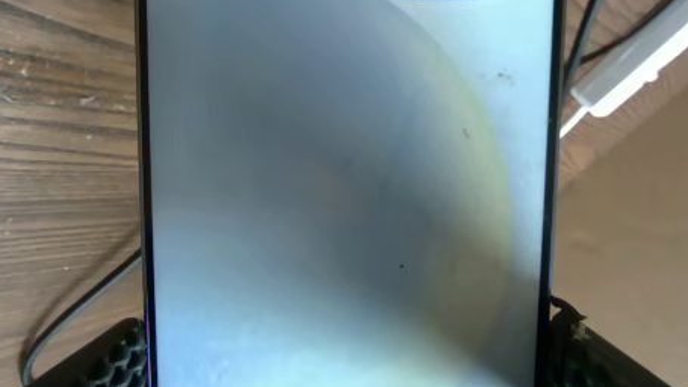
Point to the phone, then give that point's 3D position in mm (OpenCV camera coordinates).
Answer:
[350, 171], at (1, -4, 82)

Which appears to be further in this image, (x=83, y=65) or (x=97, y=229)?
(x=97, y=229)

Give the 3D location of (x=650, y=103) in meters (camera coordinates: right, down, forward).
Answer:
(0.407, -0.120, 0.658)

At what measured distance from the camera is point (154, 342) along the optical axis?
0.086 m

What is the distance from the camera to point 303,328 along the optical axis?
88 mm

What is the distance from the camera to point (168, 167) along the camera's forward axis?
0.079 m

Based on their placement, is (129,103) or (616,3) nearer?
(129,103)

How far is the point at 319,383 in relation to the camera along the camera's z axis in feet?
0.298

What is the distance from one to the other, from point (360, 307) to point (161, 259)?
0.035 metres

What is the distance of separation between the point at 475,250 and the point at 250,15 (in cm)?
5.4

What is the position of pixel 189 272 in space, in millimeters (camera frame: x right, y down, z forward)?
(-26, 13, 84)

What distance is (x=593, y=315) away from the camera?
802mm

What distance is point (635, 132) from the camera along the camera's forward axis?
29.80 inches

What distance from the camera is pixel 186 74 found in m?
0.076

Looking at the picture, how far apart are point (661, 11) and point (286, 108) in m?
0.377

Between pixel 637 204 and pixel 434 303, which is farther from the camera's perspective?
pixel 637 204

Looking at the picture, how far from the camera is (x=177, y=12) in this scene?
0.242ft

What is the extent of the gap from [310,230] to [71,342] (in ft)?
0.744
